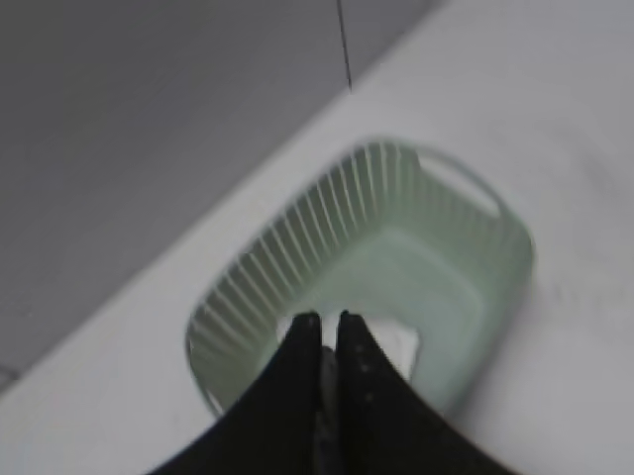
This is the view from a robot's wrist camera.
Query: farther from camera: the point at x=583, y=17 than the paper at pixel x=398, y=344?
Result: Yes
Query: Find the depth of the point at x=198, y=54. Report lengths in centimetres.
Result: About 40.6 centimetres
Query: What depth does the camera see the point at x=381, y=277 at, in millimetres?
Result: About 425 millimetres
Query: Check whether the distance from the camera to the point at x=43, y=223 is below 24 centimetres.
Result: No
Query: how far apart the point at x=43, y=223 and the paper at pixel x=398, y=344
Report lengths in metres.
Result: About 0.298 metres
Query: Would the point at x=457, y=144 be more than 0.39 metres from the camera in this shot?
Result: Yes
